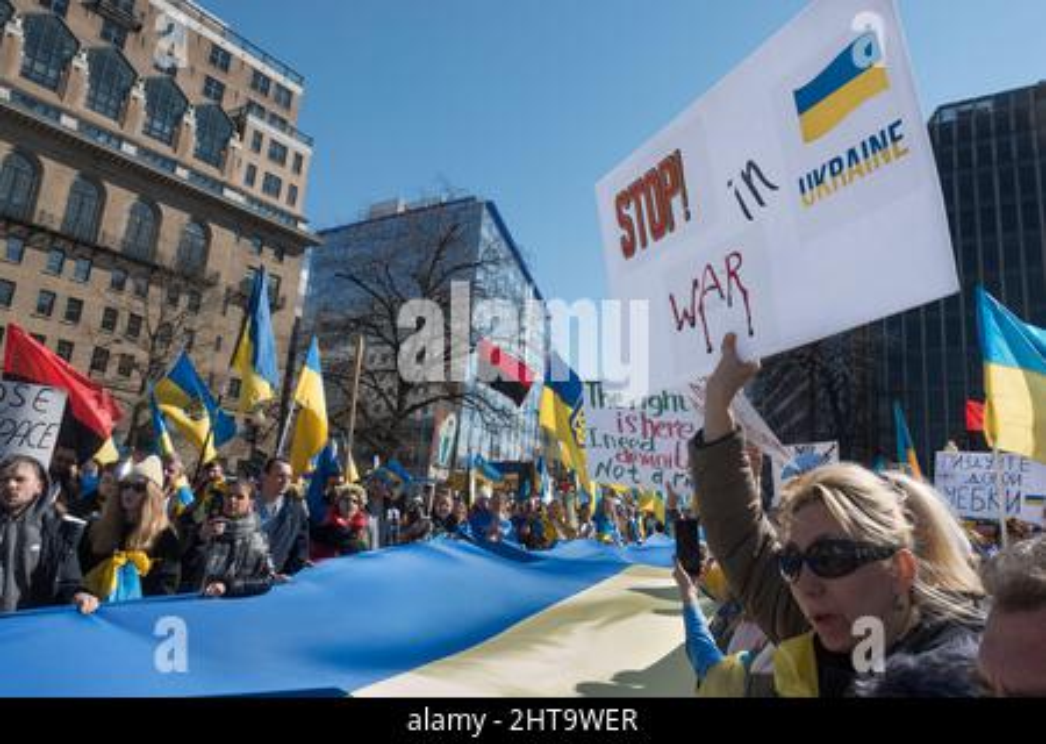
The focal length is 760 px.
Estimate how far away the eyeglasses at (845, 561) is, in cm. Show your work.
Edges: (777, 555), (896, 553)
True span ≈ 23.2 cm
Apparent span = sqrt((896 - 777)^2 + (555 - 553)^2) = 119 px
Depth = focal length * true span / apparent span = 760 * 23.2 / 119 = 148.2 cm
